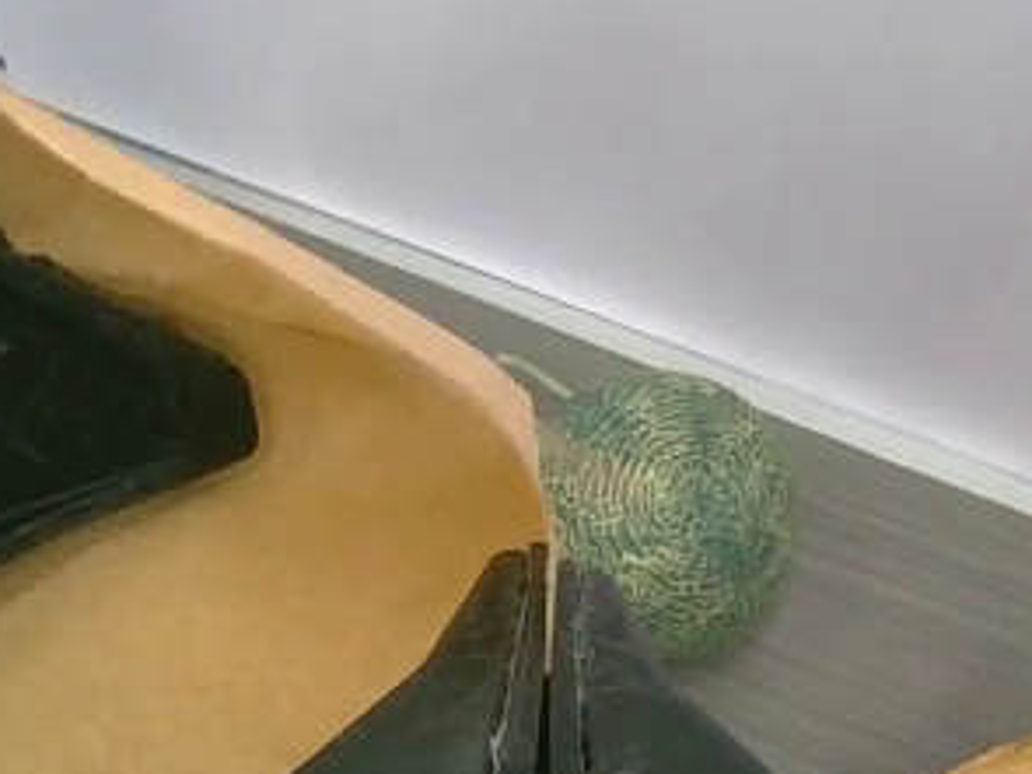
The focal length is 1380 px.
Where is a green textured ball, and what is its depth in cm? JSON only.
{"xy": [662, 471], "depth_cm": 52.6}
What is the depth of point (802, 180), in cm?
63.6
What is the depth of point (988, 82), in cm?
56.2
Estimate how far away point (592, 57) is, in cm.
63.9
